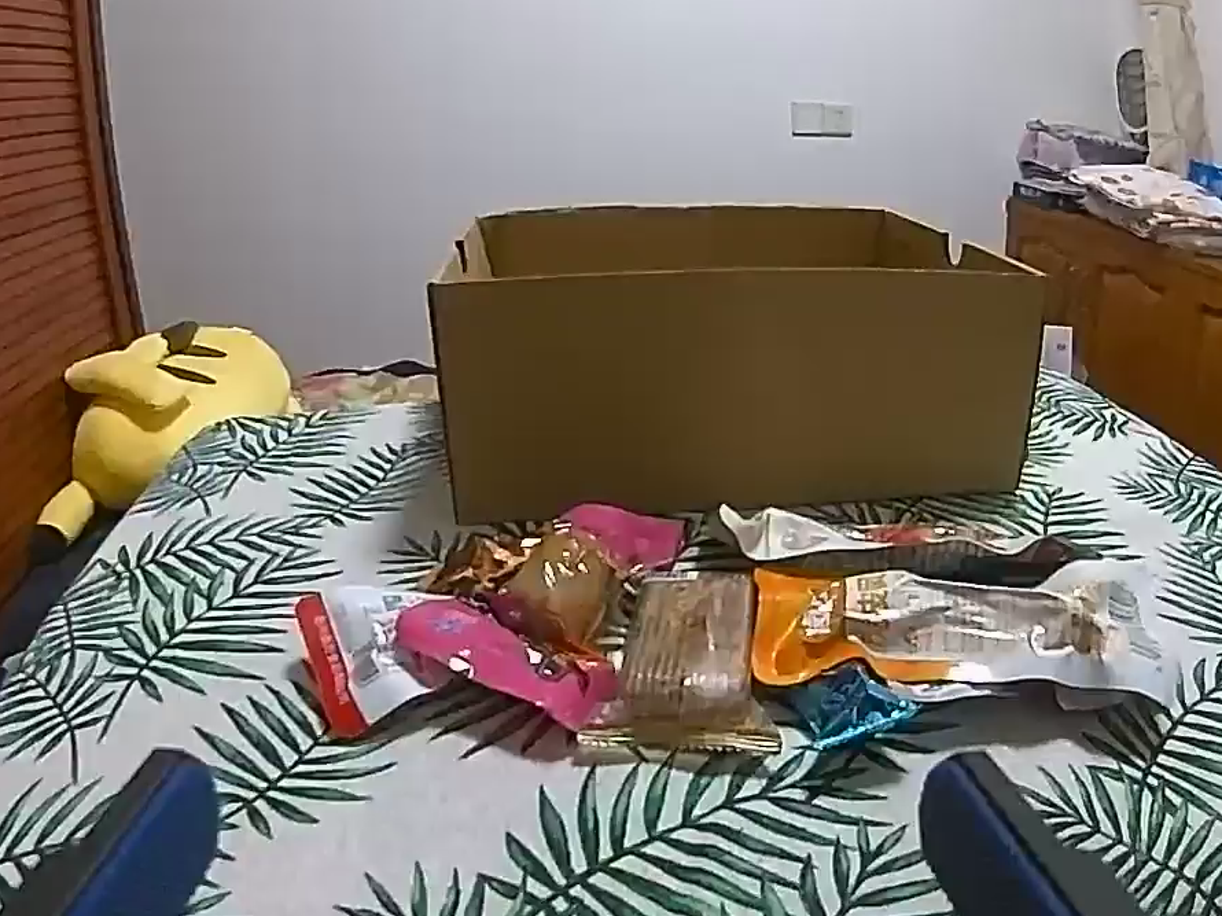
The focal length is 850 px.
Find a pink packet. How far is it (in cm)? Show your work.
Location: (453, 633)
Opposite edges: (398, 616), (606, 702)
Size in the image = sqrt((606 - 398)**2 + (702 - 616)**2) = 225 px
Physical size ~ 8.1 cm
Depth = focal length * physical size / size in the image = 850 * 8.1 / 225 = 30.6 cm
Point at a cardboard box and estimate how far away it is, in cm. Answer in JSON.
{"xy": [659, 360], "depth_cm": 38.7}
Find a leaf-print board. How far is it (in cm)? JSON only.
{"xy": [438, 907], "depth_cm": 21.9}
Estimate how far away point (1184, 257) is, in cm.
141.1
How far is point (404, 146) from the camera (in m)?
1.981
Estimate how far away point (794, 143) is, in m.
2.041
